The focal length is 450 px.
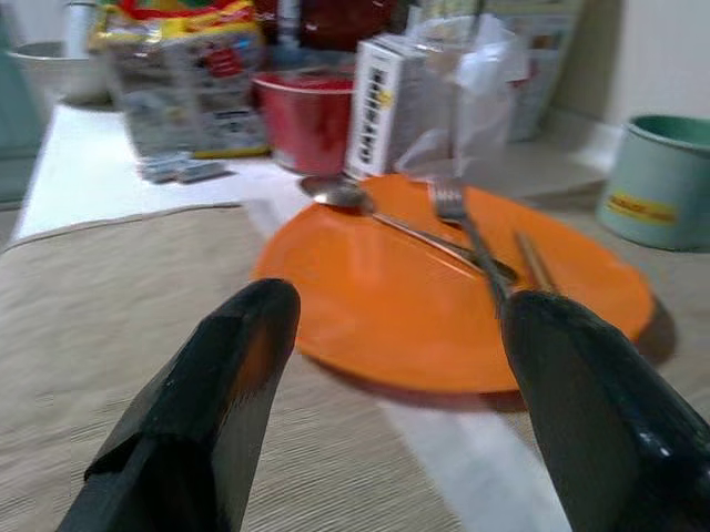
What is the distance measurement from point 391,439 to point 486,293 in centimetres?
12.2

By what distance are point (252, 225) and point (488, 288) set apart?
186 mm

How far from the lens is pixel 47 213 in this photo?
0.358 metres

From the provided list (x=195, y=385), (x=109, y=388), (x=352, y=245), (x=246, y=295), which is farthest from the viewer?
(x=352, y=245)

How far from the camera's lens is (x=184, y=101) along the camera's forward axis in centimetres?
43.7

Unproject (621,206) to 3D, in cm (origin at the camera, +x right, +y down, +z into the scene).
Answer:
(20.7, -4.5, 35.2)

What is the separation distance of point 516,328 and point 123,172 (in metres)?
0.436

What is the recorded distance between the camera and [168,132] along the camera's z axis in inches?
17.72

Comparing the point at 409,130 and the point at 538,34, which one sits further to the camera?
the point at 538,34

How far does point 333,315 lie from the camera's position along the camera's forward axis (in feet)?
0.826

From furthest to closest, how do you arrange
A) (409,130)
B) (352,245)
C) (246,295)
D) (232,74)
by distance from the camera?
(232,74) → (409,130) → (352,245) → (246,295)

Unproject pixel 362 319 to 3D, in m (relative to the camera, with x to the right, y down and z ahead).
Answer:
(0.002, 0.031, 0.254)

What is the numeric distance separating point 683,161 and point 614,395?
32.1 cm

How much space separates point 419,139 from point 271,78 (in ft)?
0.516

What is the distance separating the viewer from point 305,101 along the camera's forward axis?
1.311 ft

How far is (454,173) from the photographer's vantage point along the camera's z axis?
1.262 feet

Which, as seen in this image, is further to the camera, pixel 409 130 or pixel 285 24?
pixel 285 24

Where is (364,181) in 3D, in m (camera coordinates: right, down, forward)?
(0.005, -0.072, 0.392)

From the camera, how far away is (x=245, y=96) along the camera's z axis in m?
0.447

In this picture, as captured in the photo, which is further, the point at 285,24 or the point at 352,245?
the point at 285,24

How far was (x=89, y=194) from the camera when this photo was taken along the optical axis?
389 millimetres

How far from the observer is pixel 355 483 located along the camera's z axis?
0.179m

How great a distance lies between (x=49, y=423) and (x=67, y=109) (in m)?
0.544
